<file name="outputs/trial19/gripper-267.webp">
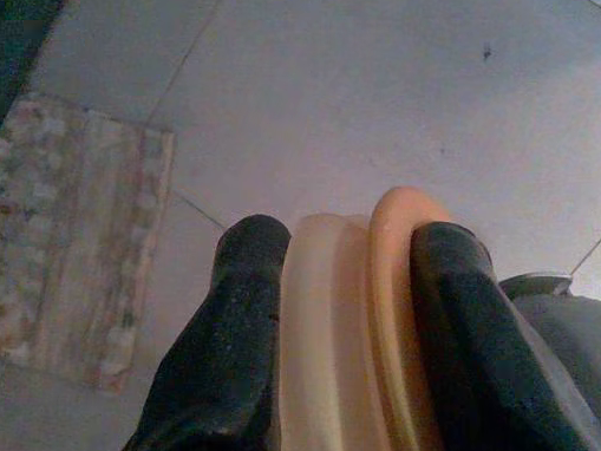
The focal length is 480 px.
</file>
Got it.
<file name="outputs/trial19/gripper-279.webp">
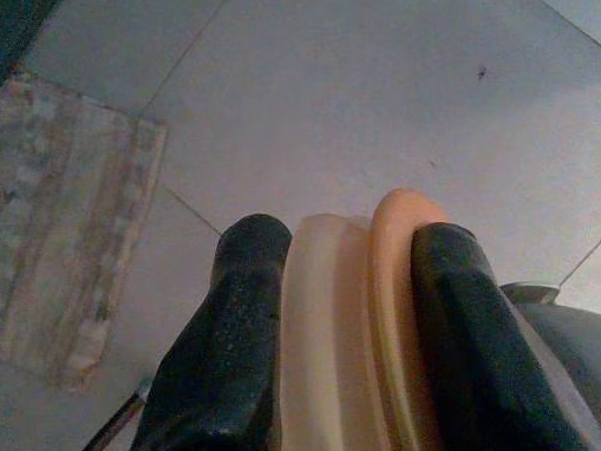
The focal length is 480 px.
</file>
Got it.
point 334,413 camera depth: 7 centimetres
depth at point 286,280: 8 centimetres
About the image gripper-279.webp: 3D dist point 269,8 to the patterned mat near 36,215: 45 centimetres
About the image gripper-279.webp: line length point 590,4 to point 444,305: 60 centimetres
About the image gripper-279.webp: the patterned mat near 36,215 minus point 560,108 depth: 13 centimetres
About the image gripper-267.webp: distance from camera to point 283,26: 64 centimetres
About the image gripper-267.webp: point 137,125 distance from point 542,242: 58 centimetres
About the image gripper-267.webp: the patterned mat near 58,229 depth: 74 centimetres
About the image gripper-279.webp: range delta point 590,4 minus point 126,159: -17 centimetres
